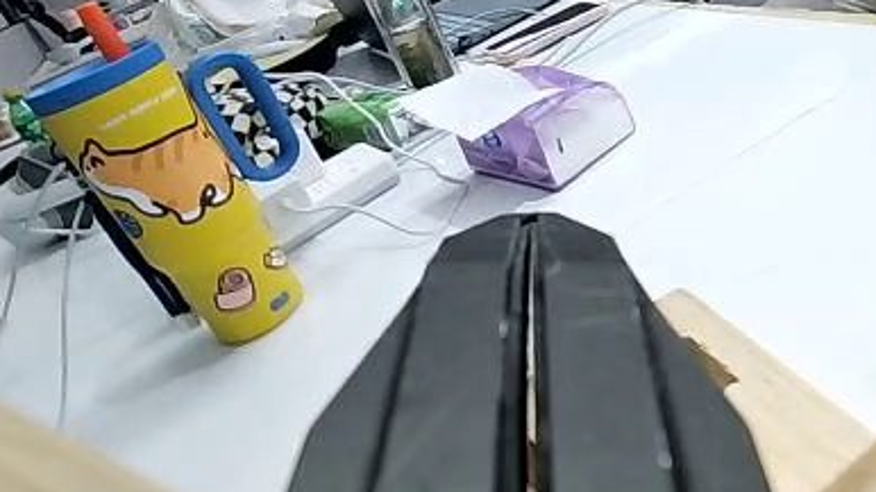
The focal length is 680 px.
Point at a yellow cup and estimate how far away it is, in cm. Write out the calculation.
Position in the image: (125, 121)
Edges: (89, 67), (283, 318)
Apparent size = sqrt((283 - 89)^2 + (318 - 67)^2) = 317 px
Physical size: about 20.8 cm
Depth = focal length * physical size / apparent size = 680 * 20.8 / 317 = 44.6 cm
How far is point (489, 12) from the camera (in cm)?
106.1
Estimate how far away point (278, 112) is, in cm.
50.9
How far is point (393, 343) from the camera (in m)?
0.069
